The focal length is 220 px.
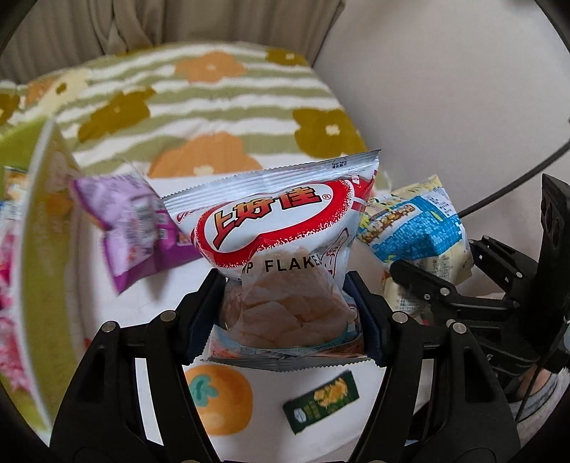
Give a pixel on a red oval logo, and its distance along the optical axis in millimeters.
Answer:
(271,221), 83 millimeters

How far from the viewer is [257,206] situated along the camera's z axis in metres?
0.086

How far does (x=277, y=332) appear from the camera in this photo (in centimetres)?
7.4

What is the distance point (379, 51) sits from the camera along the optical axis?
68.5 cm

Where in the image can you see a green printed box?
(46,249)

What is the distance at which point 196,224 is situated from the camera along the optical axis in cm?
9.1

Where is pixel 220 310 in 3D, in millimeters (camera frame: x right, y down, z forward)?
(-28, 40, 88)

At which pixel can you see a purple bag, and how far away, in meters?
(132, 217), 0.160 meters

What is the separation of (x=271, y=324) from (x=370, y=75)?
1.071m

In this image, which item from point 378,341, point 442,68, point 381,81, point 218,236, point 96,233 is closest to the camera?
point 378,341

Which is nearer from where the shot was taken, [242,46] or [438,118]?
[438,118]

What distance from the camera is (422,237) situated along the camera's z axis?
13.2 cm

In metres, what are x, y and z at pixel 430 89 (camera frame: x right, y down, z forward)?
(0.529, -0.465, 0.551)

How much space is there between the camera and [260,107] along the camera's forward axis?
2.189 ft

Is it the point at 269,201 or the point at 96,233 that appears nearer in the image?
the point at 269,201

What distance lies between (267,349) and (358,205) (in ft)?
0.225

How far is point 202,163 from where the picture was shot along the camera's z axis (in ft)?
1.691

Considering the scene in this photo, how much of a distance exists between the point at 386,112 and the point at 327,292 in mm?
937

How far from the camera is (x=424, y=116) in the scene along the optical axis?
0.616 metres

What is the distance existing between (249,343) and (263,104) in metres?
0.752

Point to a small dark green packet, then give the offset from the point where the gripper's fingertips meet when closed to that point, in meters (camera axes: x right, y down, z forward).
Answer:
[321,399], offset (0.047, 0.188, 0.070)

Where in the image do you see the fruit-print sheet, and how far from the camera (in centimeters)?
[143,296], 20.0 centimeters
